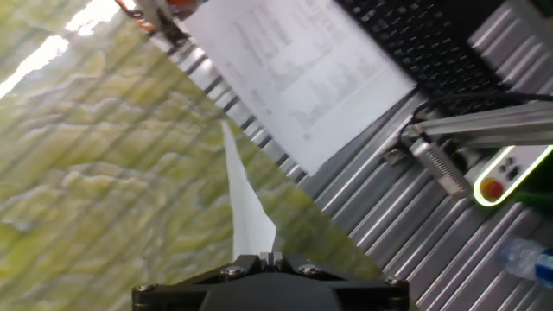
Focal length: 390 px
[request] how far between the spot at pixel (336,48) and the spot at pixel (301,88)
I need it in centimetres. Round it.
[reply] Around 9 cm.
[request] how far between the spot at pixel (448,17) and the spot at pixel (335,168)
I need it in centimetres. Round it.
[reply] Around 31 cm.
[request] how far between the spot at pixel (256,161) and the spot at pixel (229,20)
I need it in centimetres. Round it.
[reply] Around 21 cm.
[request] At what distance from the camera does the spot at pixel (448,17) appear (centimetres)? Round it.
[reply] Around 63 cm.
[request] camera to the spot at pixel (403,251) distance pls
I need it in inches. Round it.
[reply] Around 25 in.
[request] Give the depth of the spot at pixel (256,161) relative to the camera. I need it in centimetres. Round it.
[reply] Around 60 cm.
